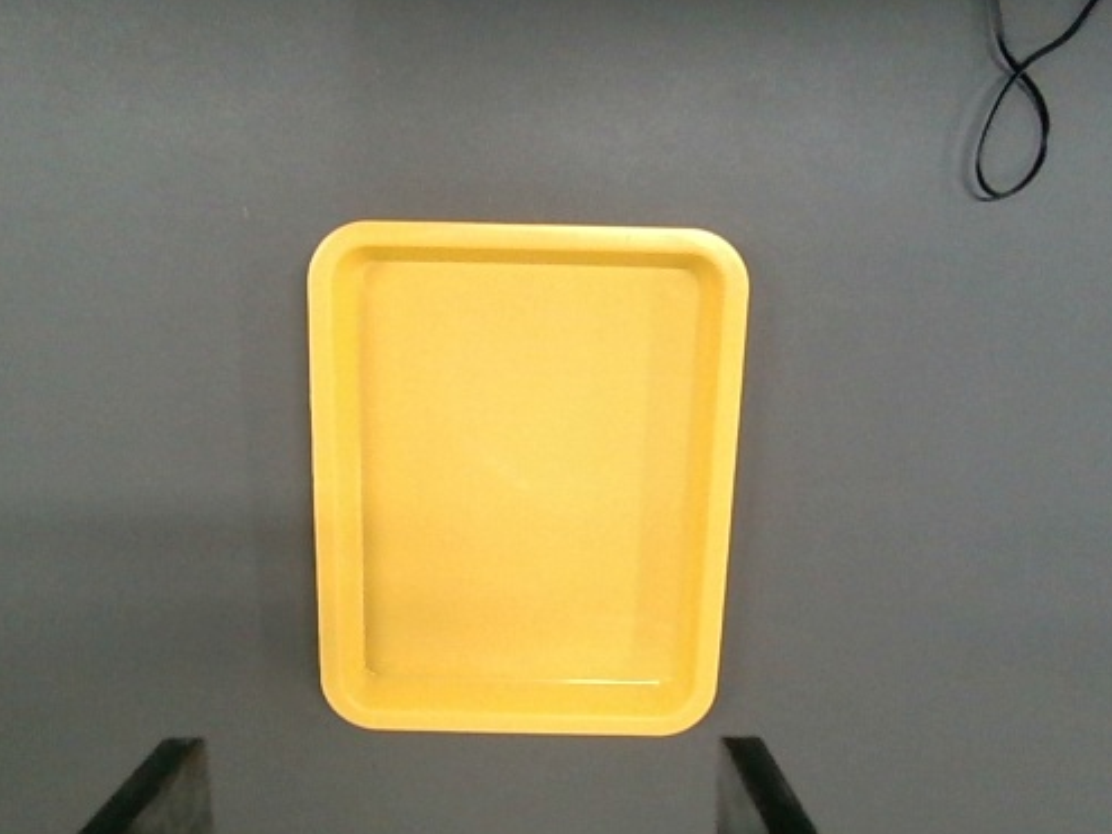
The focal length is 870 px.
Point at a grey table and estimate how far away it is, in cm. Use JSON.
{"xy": [50, 149], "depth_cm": 53.4}
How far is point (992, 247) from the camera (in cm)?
53.7
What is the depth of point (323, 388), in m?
0.54
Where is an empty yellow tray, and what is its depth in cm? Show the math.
Pixel: (344, 485)
Opposite edges: (518, 731), (530, 224)
Span in pixels = sqrt((530 - 518)^2 + (731 - 224)^2) = 507 px
Real span: about 33.3 cm
Distance from the camera = focal length * real span / span in pixels = 870 * 33.3 / 507 = 57.1 cm
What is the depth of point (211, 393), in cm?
56.7
